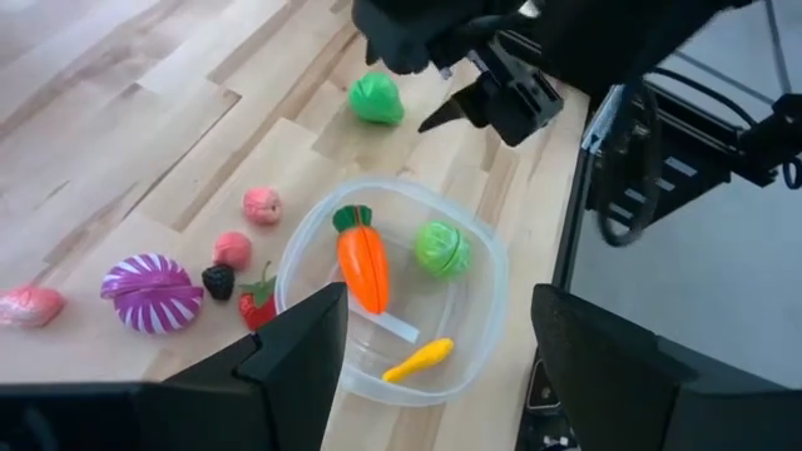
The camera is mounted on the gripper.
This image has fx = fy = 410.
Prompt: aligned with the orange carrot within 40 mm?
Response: no

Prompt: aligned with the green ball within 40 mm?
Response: no

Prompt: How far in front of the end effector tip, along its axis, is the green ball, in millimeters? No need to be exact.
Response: Moving straight along its axis, the tool tip reaches the level of the green ball after 215 mm.

